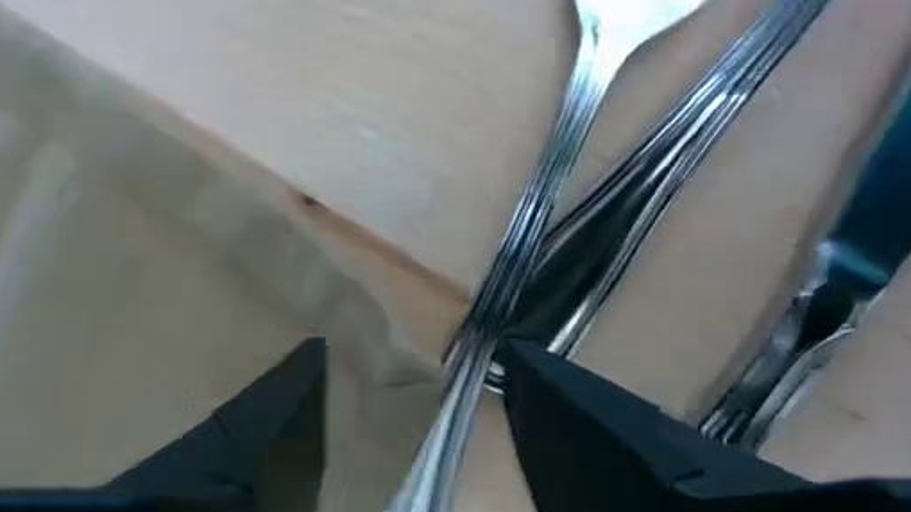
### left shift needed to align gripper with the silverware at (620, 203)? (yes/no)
no

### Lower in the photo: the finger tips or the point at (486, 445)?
The point at (486, 445) is lower in the photo.

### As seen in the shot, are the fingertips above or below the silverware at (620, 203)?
The fingertips appear below the silverware at (620, 203) in the shot.

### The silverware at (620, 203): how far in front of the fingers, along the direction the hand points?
Looking down the gripper's axis, the fingertips are behind the silverware at (620, 203) by 1.0 centimetres.

